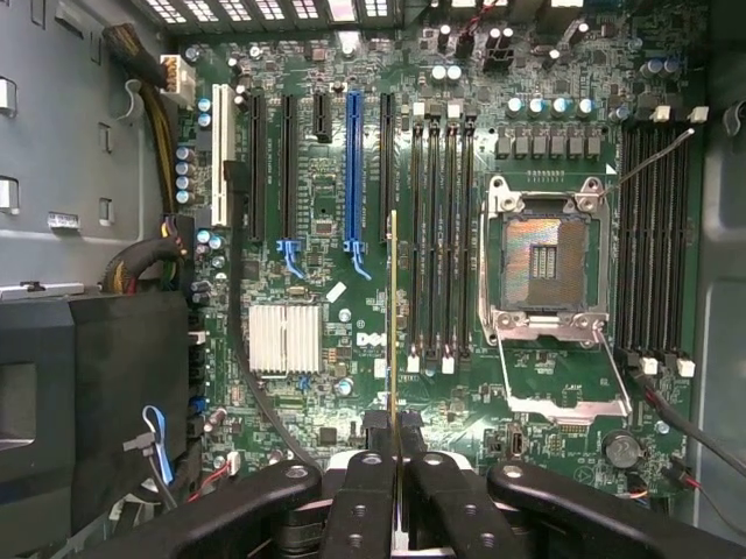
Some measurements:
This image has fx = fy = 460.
What's the minimum gripper opening that fits around the silver heatsink located at (x=283, y=331)? A rough figure will do.
5 centimetres
